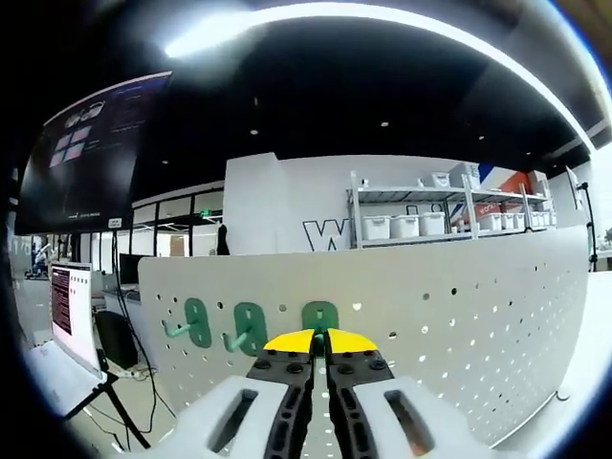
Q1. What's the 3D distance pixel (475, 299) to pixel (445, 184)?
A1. About 2.666 m.

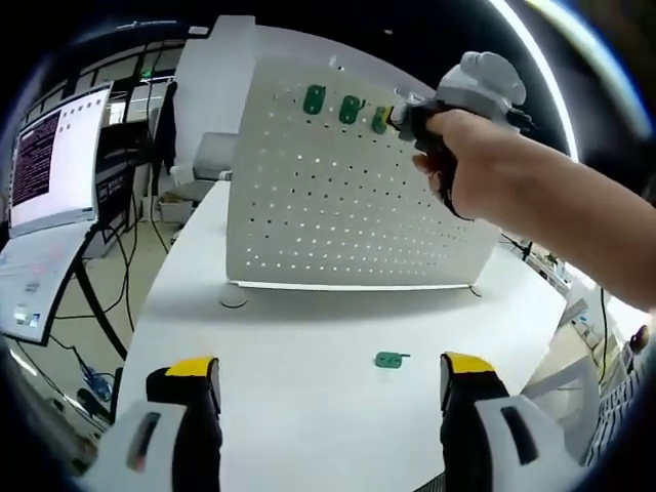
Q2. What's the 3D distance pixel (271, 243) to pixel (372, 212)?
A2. About 0.175 m.

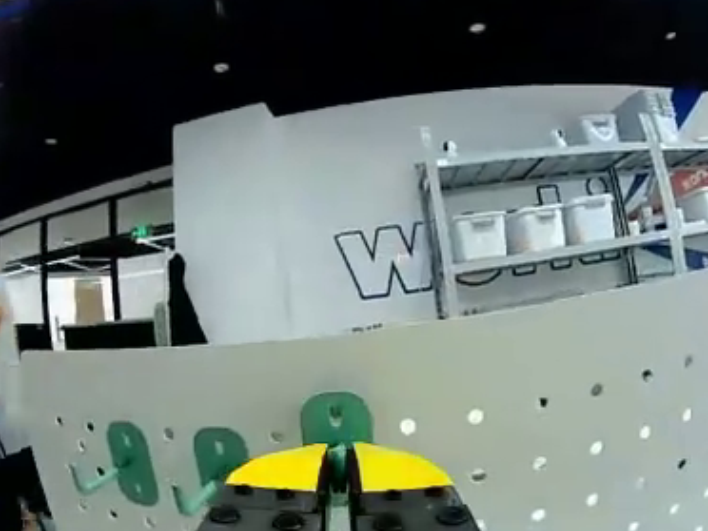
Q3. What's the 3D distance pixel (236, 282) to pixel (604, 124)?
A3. About 2.697 m.

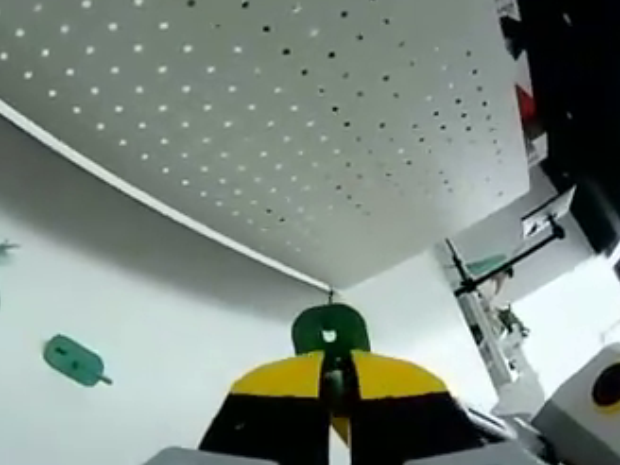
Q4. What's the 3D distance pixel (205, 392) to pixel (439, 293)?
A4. About 1.413 m.

